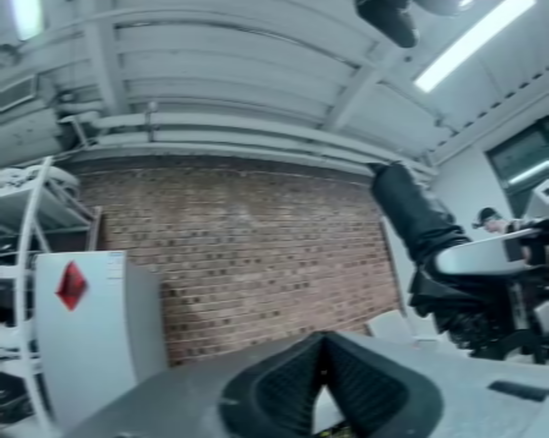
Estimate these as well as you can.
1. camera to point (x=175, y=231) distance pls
approx. 134 centimeters
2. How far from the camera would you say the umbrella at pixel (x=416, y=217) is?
approx. 17 centimeters
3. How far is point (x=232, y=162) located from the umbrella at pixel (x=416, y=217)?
approx. 170 centimeters
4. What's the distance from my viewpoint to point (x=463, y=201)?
approx. 171 centimeters
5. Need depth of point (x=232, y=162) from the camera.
approx. 170 centimeters
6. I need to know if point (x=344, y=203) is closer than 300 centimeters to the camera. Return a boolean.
true
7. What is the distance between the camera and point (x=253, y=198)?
approx. 160 centimeters
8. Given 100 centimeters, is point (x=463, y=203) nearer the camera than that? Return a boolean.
false
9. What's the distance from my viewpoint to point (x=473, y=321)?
approx. 9 centimeters
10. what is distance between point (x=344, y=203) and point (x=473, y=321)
approx. 188 centimeters
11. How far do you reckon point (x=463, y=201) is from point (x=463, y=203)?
approx. 3 centimeters
